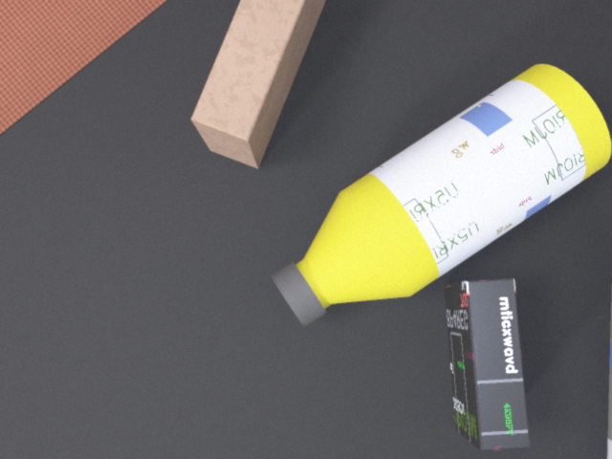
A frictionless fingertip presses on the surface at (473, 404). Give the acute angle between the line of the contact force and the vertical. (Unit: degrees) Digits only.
88
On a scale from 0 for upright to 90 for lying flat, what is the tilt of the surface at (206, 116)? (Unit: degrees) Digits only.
90
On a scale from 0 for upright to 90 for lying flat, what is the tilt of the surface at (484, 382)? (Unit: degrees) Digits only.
90
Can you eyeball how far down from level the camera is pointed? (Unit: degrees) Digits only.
83
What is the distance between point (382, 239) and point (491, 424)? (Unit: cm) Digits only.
10
